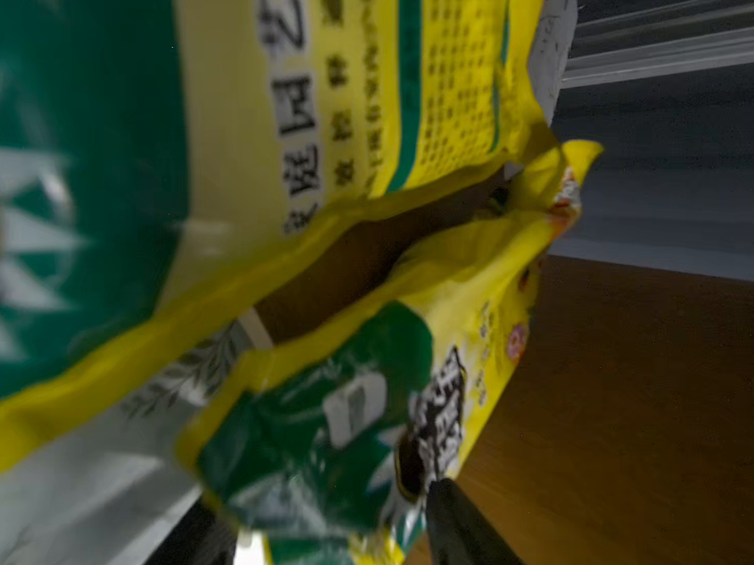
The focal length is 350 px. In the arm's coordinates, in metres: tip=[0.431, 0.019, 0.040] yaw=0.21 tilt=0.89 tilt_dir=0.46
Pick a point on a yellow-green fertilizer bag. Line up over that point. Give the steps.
Yellow-green fertilizer bag: pixel (348, 416)
Going straight down, the gripper lands at: (342, 497)
Error right in the picture ≈ -0.016 m
Error up in the picture ≈ 0.037 m
Picture right, in the arm's axes = (cos(yaw), sin(yaw)) = (cos(0.21), sin(0.21)) = (0.978, 0.208)
Picture up, in the arm's axes = (-sin(yaw), cos(yaw)) = (-0.208, 0.978)
Move = error right × picture right + error up × picture up = -0.016 × (0.978, 0.208) + 0.037 × (-0.208, 0.978) = (-0.023, 0.033) m
New position = tip + move = (0.431, 0.019) + (-0.023, 0.033) = (0.408, 0.052) m
Distance to move = √((-0.023)² + 0.033²) = 0.040 m
Lined up before the move (within 0.02 m)? 0.040 ≥ 0.02, so no
